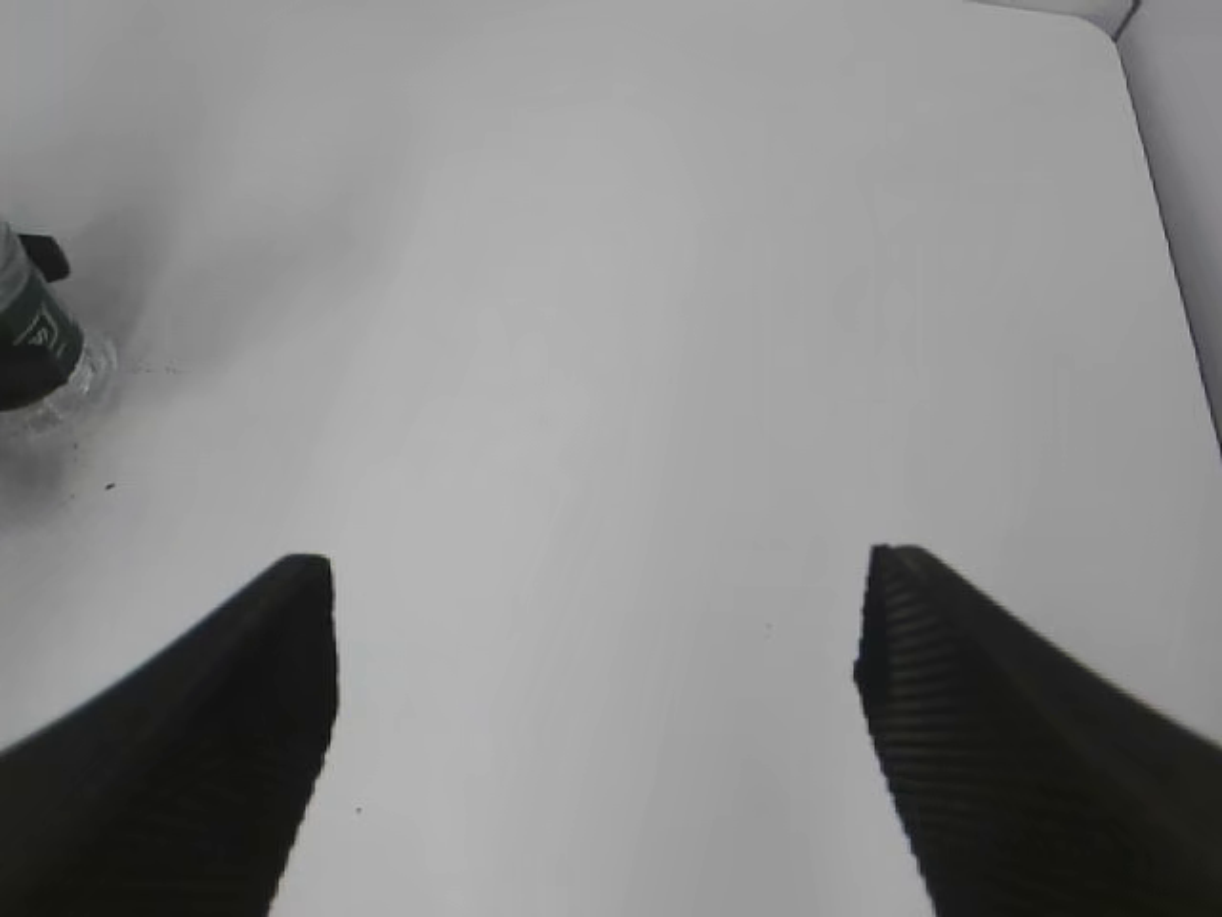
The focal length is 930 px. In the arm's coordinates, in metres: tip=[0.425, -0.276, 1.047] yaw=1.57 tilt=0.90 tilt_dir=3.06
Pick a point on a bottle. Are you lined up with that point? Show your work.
Bottle: at (58, 367)
Where the gripper would land if lowered vertically: (526, 810)
Offset right in the image ≈ -0.195 m
Offset up in the image ≈ 0.169 m
Image right, in the arm's axes = (cos(yaw), sin(yaw)) = (cos(1.57), sin(1.57)) = (0.001, 1.000)
Image up, in the arm's axes = (-sin(yaw), cos(yaw)) = (-1.000, 0.001)
Move = offset right × image right + offset up × image up = -0.195 × (0.001, 1.000) + 0.169 × (-1.000, 0.001) = (-0.169, -0.195) m
Goal = tip + move = (0.425, -0.276) + (-0.169, -0.195) = (0.256, -0.471) m
Distance to move = √((-0.169)² + (-0.195)²) = 0.258 m
Lined up (within 0.02 m)? 0.258 ≥ 0.02, so no
